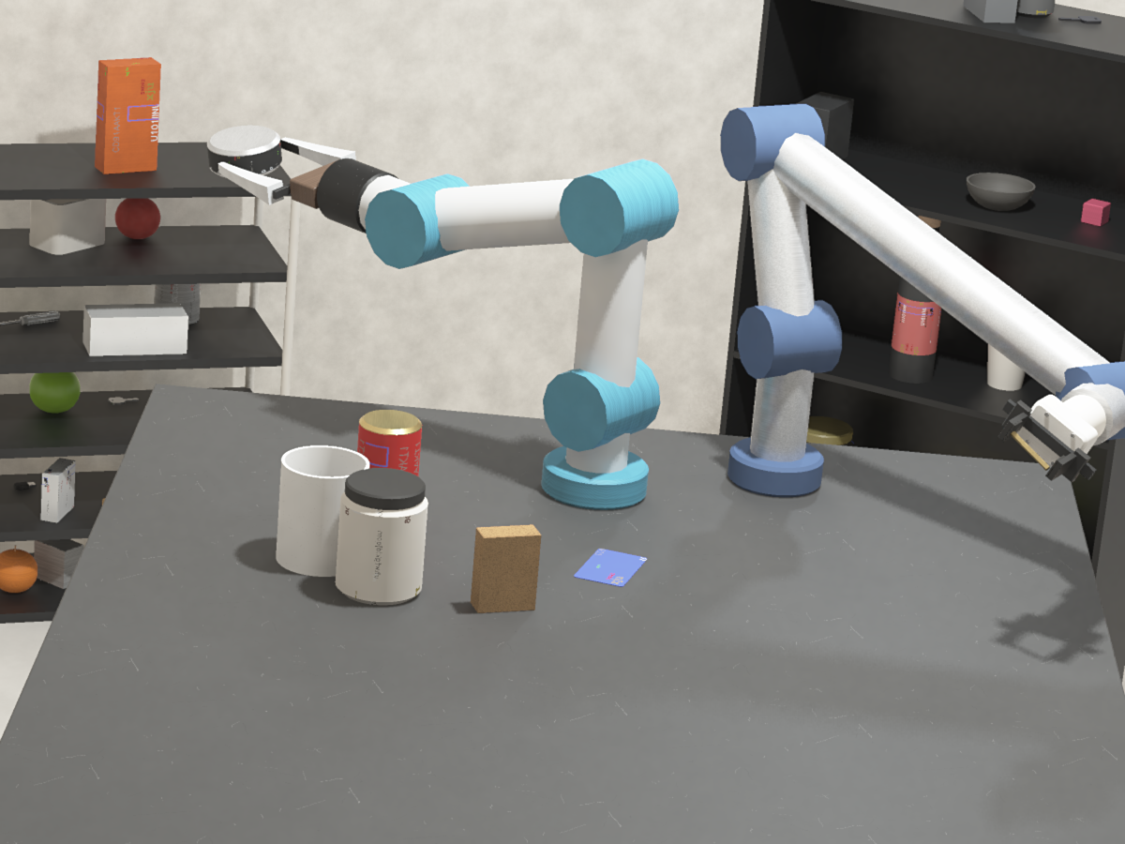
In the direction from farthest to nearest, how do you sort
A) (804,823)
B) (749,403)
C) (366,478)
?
(749,403)
(366,478)
(804,823)

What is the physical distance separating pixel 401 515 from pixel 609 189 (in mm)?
444

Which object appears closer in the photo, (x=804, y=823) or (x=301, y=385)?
(x=804, y=823)

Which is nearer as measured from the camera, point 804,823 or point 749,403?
point 804,823

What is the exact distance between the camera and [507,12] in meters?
5.991

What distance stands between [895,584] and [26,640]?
7.348 ft

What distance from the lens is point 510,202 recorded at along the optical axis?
386.4 centimetres

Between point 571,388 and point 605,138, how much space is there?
2301mm

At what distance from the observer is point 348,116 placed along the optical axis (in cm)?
597.3

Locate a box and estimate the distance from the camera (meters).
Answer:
(505, 568), 3.600 meters

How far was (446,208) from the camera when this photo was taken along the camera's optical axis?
12.803 feet

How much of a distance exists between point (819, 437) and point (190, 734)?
1762 millimetres

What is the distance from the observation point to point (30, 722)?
3295 millimetres

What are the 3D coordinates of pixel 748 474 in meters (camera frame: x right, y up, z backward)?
(0.206, -0.059, -3.975)

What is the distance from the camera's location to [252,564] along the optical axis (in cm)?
368.1

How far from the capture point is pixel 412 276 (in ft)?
20.051

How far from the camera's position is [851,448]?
4.138m

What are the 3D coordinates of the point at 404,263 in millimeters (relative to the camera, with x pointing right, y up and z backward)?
(-173, 173, -3922)
